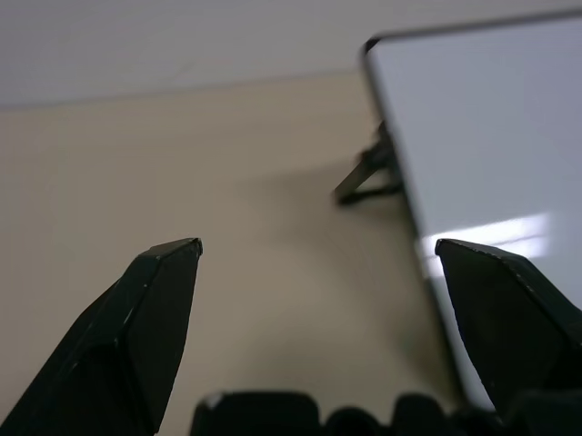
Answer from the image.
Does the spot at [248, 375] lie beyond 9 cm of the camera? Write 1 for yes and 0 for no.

1

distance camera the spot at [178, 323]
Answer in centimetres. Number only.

8.5

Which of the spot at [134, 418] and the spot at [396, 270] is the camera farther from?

spot at [396, 270]

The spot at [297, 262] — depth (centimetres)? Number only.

25.4

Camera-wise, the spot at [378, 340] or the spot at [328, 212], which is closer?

spot at [378, 340]

